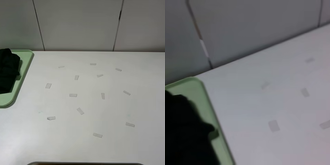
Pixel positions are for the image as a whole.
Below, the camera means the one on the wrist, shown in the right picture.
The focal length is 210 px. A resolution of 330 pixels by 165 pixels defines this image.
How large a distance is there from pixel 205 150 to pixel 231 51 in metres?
0.318

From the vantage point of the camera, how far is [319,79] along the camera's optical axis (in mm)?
571

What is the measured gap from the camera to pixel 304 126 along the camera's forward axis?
0.489 meters

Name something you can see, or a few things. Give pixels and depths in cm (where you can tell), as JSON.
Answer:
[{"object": "tray", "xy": [205, 99], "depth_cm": 57.3}, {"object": "shirt", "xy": [166, 134]}]

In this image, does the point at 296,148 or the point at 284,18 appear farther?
the point at 284,18

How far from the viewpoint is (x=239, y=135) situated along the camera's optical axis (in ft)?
1.627

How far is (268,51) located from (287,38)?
8.7 centimetres

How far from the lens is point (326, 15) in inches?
27.24

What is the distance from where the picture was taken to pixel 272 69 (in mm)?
620

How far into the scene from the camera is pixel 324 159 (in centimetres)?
43.6

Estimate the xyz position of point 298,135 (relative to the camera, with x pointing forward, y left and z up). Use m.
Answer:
(0.477, -0.113, -0.119)

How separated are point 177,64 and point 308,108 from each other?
38.7 cm

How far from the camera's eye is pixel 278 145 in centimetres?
46.9

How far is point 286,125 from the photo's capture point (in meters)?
0.496

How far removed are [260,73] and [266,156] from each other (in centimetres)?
24.2

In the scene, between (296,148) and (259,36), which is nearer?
(296,148)

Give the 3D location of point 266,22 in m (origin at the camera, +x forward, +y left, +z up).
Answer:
(0.625, -0.057, 0.177)
